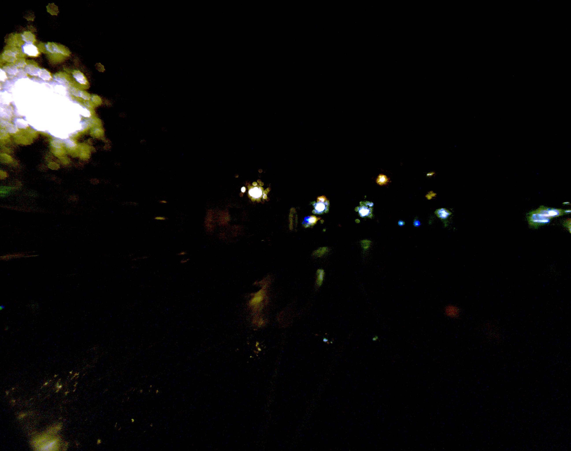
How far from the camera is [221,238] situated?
43.9ft

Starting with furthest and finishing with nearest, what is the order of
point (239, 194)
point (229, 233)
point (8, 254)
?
point (239, 194), point (229, 233), point (8, 254)

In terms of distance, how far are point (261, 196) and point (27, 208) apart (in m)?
13.2

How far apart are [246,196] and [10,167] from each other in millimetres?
11370

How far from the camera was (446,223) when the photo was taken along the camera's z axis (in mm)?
34337

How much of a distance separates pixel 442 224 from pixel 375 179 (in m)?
16.6

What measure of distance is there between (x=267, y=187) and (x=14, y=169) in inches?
555

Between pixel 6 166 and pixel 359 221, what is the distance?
2019 inches

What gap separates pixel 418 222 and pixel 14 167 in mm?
43866

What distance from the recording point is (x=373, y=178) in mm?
45578

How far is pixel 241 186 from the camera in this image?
15246 millimetres

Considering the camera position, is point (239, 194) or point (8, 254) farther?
point (239, 194)

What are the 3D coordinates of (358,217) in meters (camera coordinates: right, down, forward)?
(17.99, -2.64, 50.08)

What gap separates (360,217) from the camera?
49658 millimetres

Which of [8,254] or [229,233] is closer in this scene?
[8,254]

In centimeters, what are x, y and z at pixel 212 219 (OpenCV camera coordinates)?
(-478, -53, 1291)

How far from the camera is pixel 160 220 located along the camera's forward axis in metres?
9.67

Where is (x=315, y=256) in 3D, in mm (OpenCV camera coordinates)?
(1566, 1539, 10760)

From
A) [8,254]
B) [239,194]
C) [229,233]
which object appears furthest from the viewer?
[239,194]

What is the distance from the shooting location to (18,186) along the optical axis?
17.0 ft

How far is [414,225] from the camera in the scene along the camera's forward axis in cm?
3715

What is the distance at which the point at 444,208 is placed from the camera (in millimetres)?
33387
